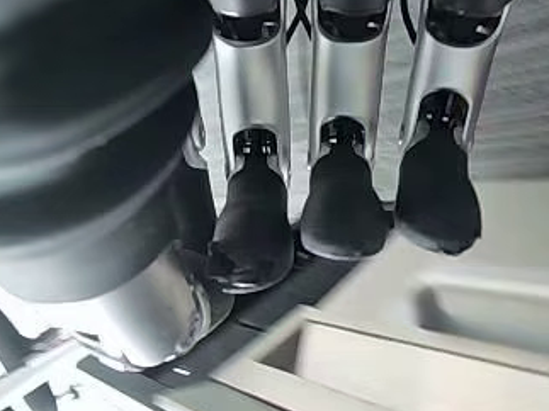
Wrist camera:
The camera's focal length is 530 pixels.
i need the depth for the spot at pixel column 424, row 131 Around 138 mm.
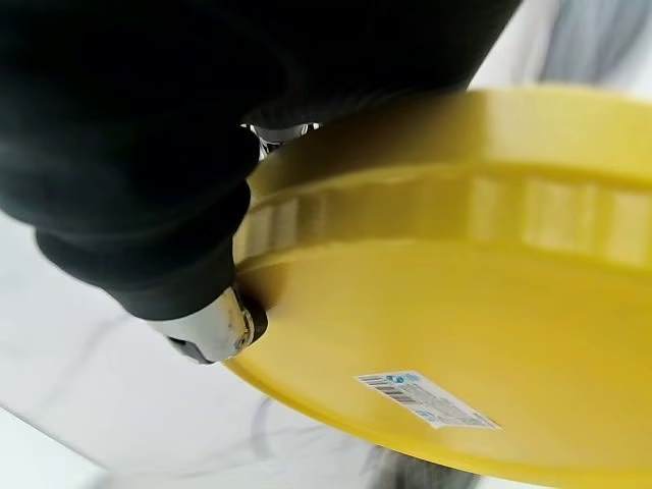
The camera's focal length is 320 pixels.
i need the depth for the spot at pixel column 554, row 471 Around 193 mm.
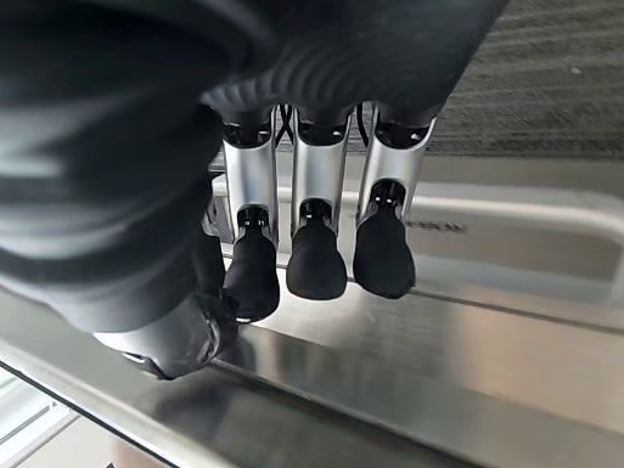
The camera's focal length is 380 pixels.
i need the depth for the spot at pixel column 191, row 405 Around 101 mm.
